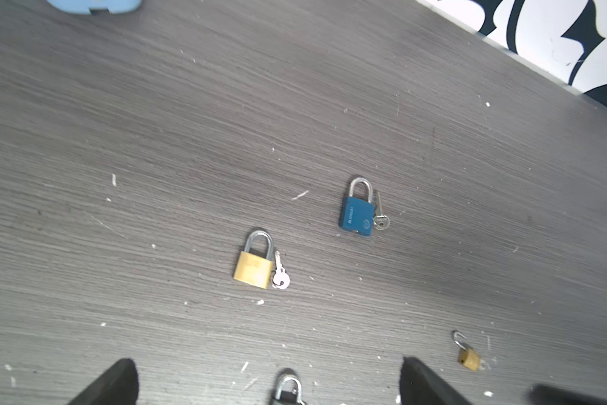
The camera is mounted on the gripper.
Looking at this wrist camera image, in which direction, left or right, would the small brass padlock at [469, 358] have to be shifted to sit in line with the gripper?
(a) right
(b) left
(b)
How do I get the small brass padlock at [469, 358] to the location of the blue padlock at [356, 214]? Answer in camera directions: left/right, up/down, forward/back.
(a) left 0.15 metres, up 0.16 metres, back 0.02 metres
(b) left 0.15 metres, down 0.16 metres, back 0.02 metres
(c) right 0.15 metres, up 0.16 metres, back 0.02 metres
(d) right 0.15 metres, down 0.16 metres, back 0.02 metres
(a)
